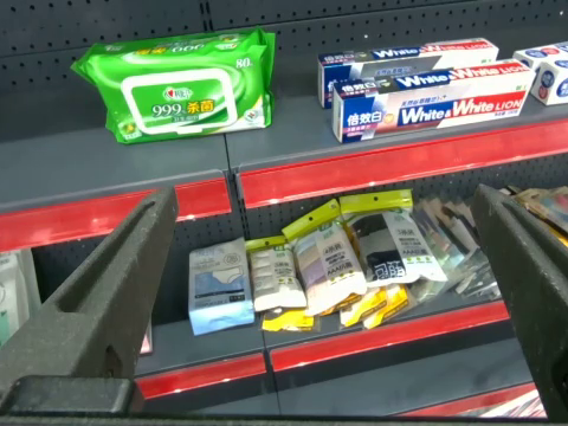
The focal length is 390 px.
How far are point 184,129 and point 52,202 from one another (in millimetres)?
160

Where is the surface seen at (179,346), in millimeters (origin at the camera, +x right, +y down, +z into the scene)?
(-196, 248, 728)

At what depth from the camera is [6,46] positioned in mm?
560

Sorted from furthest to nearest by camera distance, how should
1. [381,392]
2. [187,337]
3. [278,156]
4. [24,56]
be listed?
[381,392], [187,337], [24,56], [278,156]

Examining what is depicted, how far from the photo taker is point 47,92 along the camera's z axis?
23.45 inches

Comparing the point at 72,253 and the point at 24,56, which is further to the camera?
the point at 72,253

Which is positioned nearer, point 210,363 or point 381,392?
point 210,363

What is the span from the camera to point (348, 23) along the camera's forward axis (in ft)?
2.032

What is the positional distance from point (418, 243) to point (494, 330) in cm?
47.8

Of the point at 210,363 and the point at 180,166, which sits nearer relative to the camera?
the point at 180,166

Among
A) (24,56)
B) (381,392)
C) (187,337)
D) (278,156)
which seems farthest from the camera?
(381,392)

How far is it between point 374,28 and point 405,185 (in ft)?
1.136

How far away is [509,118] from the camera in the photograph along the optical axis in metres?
0.453

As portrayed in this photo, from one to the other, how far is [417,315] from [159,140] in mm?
531

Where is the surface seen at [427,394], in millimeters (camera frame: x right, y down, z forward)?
(356, 453, 964)

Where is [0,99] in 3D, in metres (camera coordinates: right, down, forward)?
(-0.423, -0.169, 0.588)

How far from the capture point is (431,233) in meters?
0.788

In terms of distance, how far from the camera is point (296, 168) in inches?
16.67

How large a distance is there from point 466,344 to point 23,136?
42.02 inches

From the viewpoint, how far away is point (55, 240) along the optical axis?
0.422 metres

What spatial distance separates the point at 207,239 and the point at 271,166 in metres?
0.460

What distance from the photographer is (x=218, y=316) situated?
732 millimetres

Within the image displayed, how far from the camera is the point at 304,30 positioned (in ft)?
2.026
